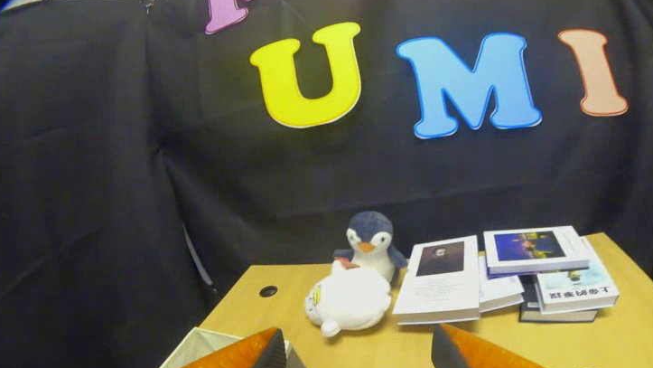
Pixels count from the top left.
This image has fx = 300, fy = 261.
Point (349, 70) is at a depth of 75 cm.
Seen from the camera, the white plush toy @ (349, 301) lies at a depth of 53 cm.
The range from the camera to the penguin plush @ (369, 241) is 61 cm.
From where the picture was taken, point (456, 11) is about 62 cm away.
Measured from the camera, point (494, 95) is 65 cm away.
